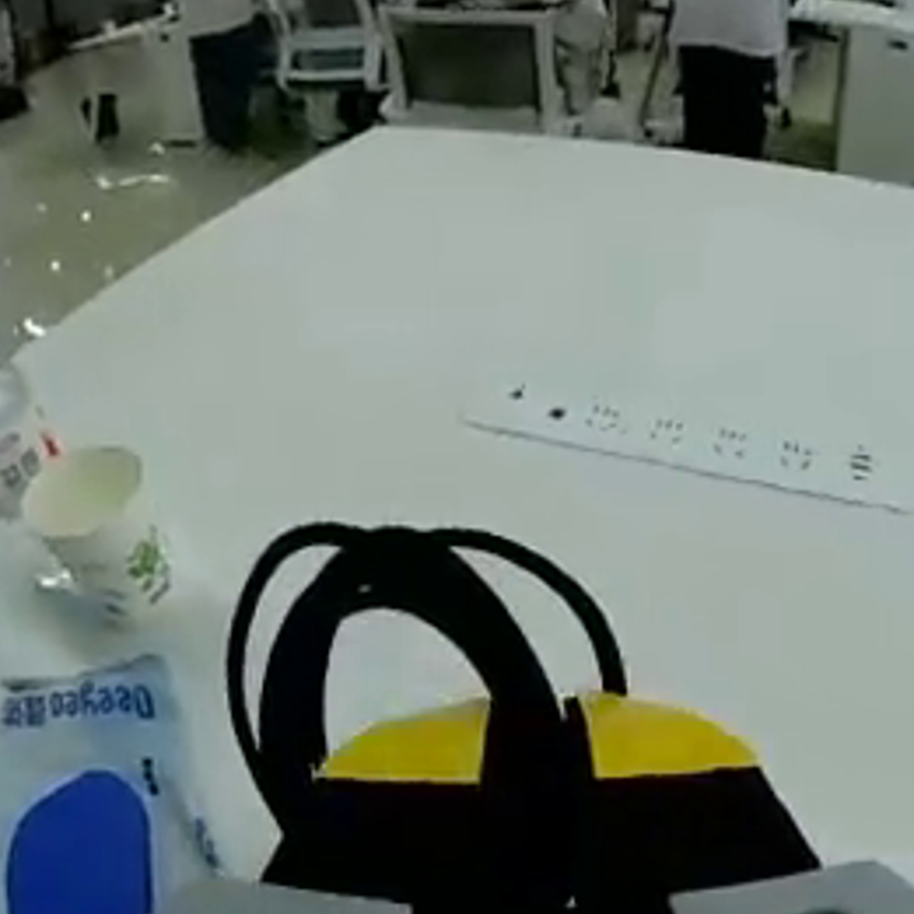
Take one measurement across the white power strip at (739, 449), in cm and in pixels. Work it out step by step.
Real size ≈ 27.0 cm
Opposite edges: (484, 401), (886, 477)
Size in pixels = √((886 − 484)² + (477 − 401)²) = 409 px
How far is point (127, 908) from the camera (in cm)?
21.0
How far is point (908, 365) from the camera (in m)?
0.522
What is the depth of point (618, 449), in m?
0.457
